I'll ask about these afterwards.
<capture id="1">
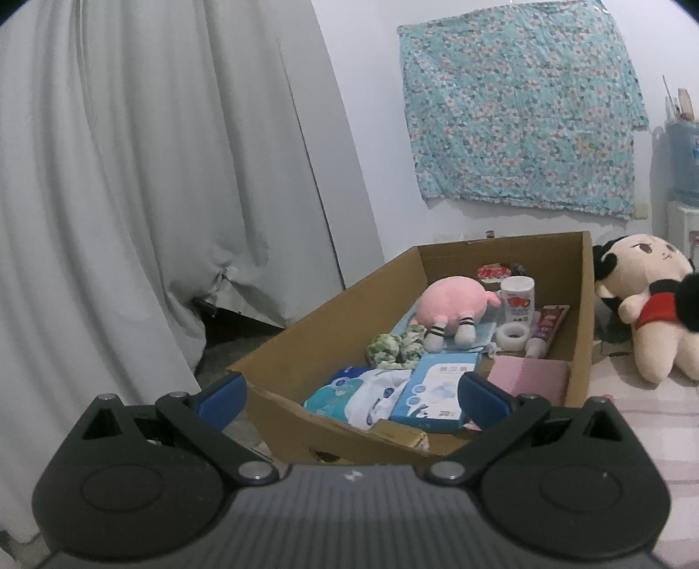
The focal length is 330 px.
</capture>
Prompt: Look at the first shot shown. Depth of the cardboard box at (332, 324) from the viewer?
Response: 37.7cm.

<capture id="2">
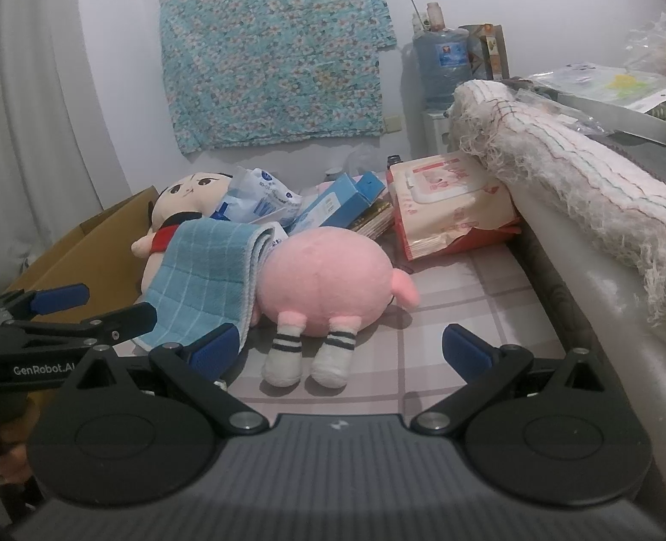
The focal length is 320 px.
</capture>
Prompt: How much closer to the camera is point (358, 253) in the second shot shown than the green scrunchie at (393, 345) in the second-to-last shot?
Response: 17.9cm.

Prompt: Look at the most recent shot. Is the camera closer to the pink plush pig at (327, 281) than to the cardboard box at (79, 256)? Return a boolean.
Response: True

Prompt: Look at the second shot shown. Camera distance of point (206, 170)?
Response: 179.6cm.

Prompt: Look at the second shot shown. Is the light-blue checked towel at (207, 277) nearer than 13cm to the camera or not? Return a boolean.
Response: False

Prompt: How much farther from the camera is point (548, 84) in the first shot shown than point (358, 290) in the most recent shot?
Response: 93.9cm.

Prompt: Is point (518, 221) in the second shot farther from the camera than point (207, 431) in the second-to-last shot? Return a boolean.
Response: True

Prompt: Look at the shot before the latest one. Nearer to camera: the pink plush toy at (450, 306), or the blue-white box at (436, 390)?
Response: The blue-white box.

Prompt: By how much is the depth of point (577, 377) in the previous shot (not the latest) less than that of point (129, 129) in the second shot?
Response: 114.7cm.

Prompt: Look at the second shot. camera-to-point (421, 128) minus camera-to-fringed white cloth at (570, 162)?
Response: 139.2cm.

